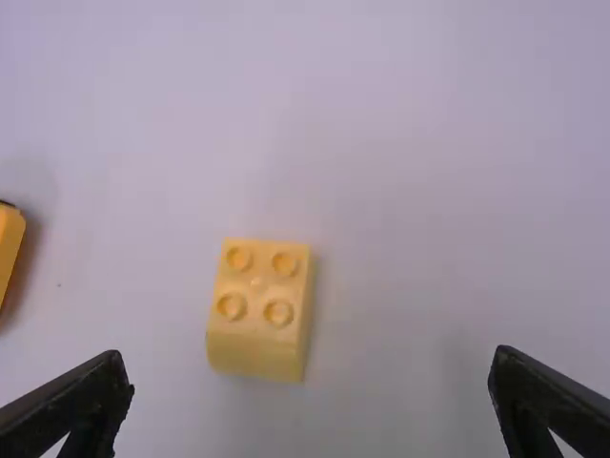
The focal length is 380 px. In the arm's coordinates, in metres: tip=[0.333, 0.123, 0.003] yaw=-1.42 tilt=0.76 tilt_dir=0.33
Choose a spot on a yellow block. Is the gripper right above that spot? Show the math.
Yellow block: pixel (257, 336)
Spot straight below the gripper: (329, 363)
Offset right in the picture ≈ -0.021 m
Offset up in the picture ≈ 0.009 m
Picture right, in the arm's axes = (cos(yaw), sin(yaw)) = (cos(-1.42), sin(-1.42)) = (0.150, -0.989)
Picture up, in the arm's axes = (-sin(yaw), cos(yaw)) = (0.989, 0.150)
Move = offset right × picture right + offset up × picture up = -0.021 × (0.150, -0.989) + 0.009 × (0.989, 0.150) = (0.006, 0.022) m
Target = tip + move = (0.333, 0.123) + (0.006, 0.022) = (0.339, 0.145) m
Length of the move = √(0.006² + 0.022²) = 0.023 m
Lined up (within 0.02 m)? 0.023 ≥ 0.02, so no
